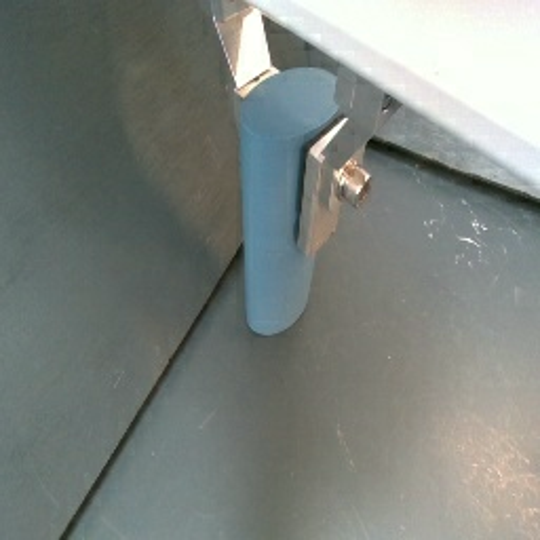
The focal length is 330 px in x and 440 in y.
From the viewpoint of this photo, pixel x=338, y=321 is 0.192m away.
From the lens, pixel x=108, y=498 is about 0.149m away.
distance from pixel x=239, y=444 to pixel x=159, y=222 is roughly 0.095m
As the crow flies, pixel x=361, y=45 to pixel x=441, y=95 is 0.020m.
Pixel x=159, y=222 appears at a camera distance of 0.176m.
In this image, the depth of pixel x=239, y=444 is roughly 0.160m.
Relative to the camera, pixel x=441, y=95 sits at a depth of 0.065m.
